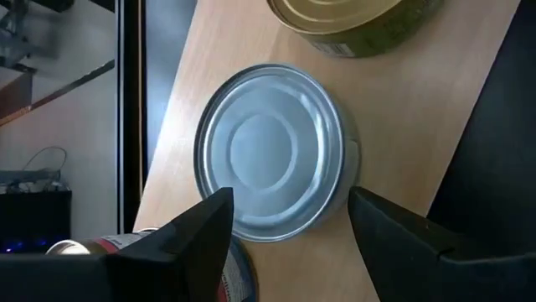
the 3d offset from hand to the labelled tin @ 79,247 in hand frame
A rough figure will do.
Left by 9 centimetres; down by 2 centimetres; back by 0 centimetres
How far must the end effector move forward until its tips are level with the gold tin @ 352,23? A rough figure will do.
3 centimetres
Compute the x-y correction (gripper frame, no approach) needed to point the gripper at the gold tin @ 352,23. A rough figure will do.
Right by 2 centimetres; up by 7 centimetres
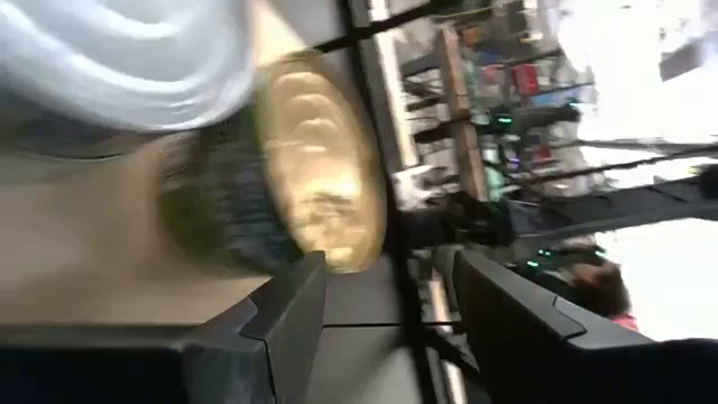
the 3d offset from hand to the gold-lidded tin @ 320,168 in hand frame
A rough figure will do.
Left by 2 centimetres; up by 2 centimetres; forward by 3 centimetres
